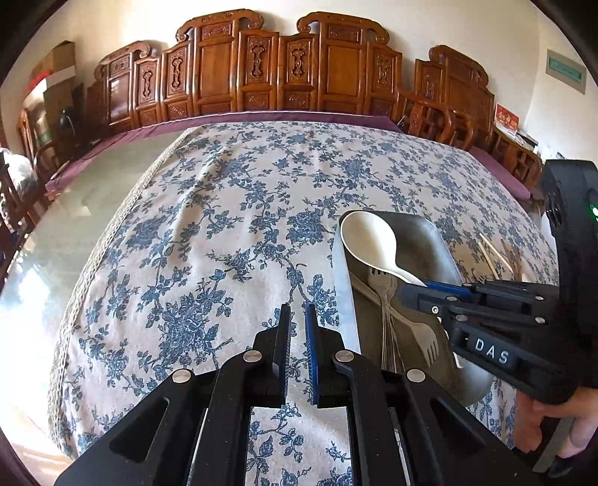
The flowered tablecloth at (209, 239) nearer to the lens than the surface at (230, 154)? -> yes
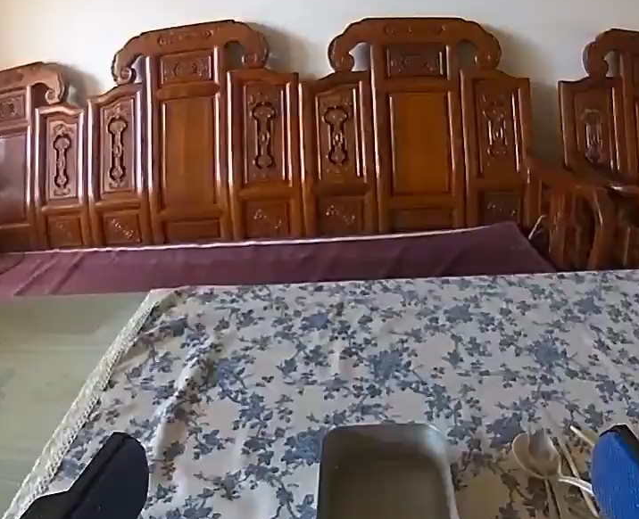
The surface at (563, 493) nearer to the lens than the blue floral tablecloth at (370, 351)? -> yes
